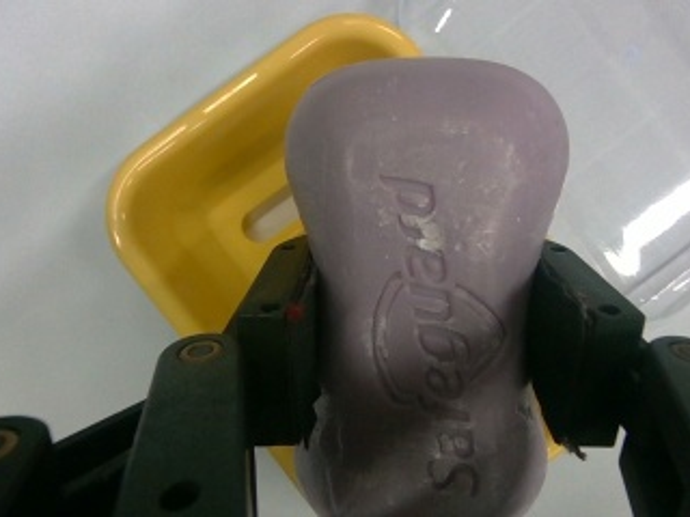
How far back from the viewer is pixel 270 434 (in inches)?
3.08

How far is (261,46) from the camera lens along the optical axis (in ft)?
0.499

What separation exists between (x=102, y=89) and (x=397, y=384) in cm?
13.7

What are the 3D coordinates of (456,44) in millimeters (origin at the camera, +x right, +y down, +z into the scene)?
(36, -70, 151)

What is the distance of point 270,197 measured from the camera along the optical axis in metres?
0.144

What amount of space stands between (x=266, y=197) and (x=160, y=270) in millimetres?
39

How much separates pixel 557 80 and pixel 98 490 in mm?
163

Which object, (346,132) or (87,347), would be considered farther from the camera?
(87,347)

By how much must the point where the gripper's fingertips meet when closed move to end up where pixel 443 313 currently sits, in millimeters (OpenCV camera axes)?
(-1, 2, -35)

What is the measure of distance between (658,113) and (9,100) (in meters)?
0.213

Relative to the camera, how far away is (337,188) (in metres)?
0.079

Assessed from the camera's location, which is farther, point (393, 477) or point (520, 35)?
point (520, 35)

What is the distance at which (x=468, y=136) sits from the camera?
76mm

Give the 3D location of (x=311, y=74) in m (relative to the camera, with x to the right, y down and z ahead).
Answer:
(-0.009, -0.048, 0.123)

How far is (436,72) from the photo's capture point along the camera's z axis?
0.261ft

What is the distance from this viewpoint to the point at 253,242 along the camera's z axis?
0.145 meters

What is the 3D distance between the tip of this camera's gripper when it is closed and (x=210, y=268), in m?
0.063

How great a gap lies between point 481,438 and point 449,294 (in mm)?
25

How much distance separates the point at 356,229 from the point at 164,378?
0.120ft

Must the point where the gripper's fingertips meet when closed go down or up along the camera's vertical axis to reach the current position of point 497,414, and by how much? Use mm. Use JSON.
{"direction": "down", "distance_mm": 19}

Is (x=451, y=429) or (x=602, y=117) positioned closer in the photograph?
(x=451, y=429)

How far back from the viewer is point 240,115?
12.1cm

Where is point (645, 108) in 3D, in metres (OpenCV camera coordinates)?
(0.102, -0.051, 0.151)

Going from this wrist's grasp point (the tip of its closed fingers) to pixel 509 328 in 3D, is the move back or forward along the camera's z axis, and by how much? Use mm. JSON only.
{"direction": "back", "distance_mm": 32}

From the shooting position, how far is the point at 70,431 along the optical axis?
0.163 m
